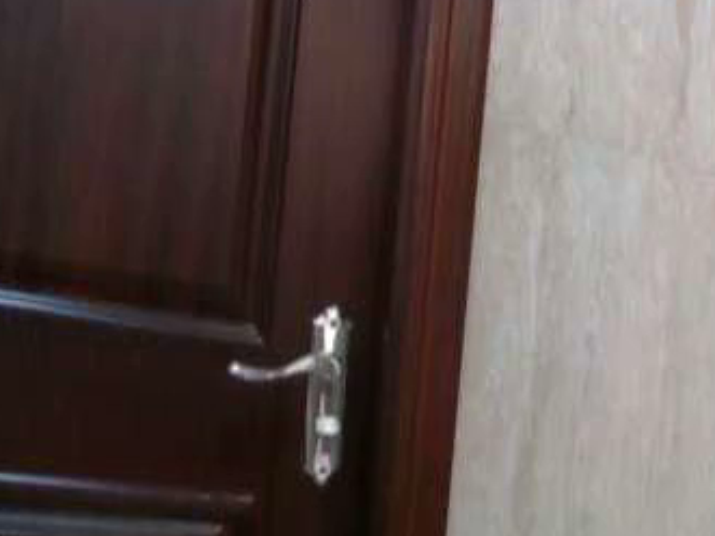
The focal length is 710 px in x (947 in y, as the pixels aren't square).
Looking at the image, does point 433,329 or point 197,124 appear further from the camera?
point 197,124

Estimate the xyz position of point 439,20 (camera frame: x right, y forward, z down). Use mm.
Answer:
(87, 740, -192)

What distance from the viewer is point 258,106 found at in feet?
2.721

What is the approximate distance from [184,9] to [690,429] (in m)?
0.671

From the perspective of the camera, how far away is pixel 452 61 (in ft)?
2.412

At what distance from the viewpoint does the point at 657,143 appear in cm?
77.1

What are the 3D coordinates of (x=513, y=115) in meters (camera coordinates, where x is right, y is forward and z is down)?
(0.169, 0.756, -0.124)

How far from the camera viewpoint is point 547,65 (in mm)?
763

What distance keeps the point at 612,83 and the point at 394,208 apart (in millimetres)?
268

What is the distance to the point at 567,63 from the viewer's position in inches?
30.14

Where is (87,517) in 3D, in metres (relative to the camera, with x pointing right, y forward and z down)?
(-0.284, 0.792, 0.202)

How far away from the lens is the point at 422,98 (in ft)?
2.422

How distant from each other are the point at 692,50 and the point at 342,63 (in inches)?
16.07

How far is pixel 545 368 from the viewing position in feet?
2.446

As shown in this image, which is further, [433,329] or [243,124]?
[243,124]

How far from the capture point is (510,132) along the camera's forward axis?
755 mm

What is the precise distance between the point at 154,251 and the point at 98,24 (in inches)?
7.36

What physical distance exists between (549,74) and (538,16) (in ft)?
0.160

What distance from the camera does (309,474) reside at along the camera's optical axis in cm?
80.4

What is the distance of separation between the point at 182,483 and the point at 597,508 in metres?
0.461

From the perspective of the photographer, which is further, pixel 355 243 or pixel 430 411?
pixel 355 243
